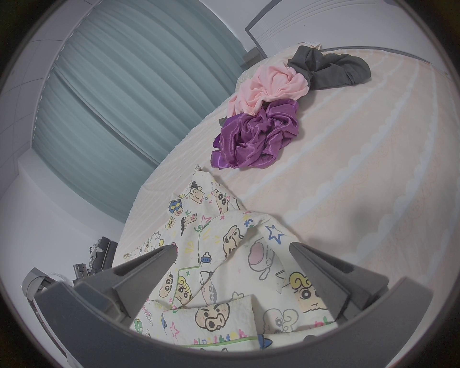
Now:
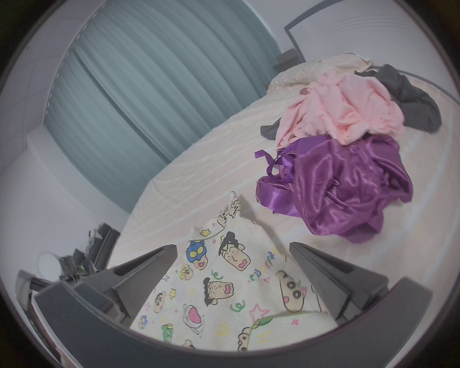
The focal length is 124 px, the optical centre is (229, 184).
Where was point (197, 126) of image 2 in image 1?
[179, 131]
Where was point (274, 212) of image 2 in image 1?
[220, 168]
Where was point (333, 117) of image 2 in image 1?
[246, 100]
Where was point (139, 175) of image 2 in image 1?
[130, 184]
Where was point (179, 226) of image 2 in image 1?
[166, 203]
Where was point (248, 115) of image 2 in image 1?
[217, 113]
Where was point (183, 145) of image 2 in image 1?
[167, 150]
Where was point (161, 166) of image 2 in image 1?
[150, 171]
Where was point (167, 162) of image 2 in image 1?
[155, 167]
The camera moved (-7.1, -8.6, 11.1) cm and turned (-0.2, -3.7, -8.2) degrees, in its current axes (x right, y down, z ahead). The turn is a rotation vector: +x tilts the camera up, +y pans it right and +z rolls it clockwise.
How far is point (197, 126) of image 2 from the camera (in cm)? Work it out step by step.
Match in image 1: (179, 131)
Lens distortion: too large to triangulate
Depth ≈ 124.9 cm
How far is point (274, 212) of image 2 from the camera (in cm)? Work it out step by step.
Match in image 1: (220, 168)
Lens distortion: small
Corrected for the turn = (220, 168) rotated by (0.2, 3.7, 8.2) degrees = (230, 167)
Parallax in y = 167 − 212 = -45 px
Pixels from centre = 167 − 184 = -17 px
Depth = (focal length × move down − pixels from centre × move ahead) ÷ parallax = (124 × (-8.6) − (-17) × 11.1) ÷ (-45) = (-1066.4 − (-188.7)) ÷ (-45) = -877.7 ÷ (-45) = 19.5 cm
